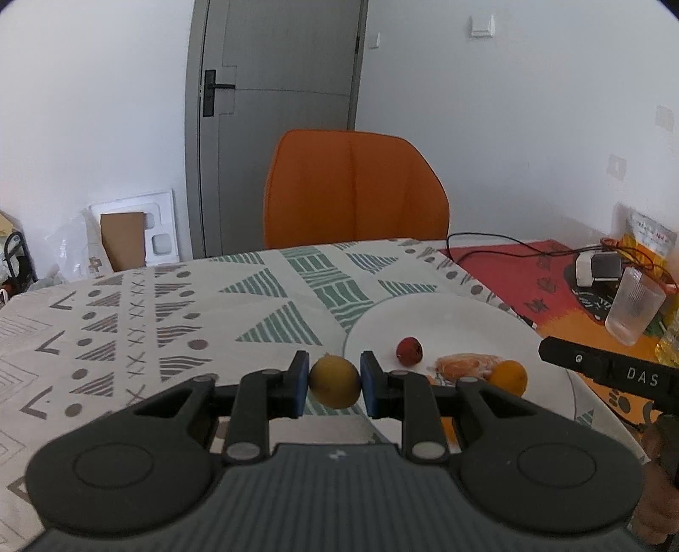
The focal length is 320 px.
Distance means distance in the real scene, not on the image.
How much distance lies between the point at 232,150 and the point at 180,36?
0.657 meters

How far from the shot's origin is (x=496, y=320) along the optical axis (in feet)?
0.956

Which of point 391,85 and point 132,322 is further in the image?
point 391,85

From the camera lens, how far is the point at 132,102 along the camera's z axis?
3.382 feet

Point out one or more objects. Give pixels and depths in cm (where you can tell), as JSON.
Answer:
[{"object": "white plate", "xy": [446, 314], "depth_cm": 30.1}, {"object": "ribbed clear glass", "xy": [635, 306]}, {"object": "round yellow fruit", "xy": [335, 389], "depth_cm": 12.5}, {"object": "orange fruit", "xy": [508, 377]}, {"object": "small red fruit", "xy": [410, 351], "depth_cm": 25.8}, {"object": "orange chair", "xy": [354, 191], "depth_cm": 72.9}]

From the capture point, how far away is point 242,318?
0.303m

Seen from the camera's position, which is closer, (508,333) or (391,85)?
(508,333)

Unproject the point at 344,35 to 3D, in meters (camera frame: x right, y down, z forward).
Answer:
(0.037, -1.282, 1.257)

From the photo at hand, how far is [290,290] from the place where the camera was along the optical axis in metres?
0.354

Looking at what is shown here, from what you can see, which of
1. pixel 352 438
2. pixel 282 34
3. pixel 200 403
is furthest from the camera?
pixel 282 34

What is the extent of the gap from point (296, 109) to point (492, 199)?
104.1 cm

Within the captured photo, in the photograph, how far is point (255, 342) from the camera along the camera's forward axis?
0.277 m

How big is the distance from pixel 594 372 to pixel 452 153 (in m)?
1.048

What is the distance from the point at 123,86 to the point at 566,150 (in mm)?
1696

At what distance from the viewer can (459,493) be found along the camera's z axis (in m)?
0.045

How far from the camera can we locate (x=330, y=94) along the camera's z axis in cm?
141.4

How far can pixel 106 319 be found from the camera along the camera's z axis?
0.899 ft

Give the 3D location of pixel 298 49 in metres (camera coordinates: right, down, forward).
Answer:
(-0.187, -1.144, 1.221)
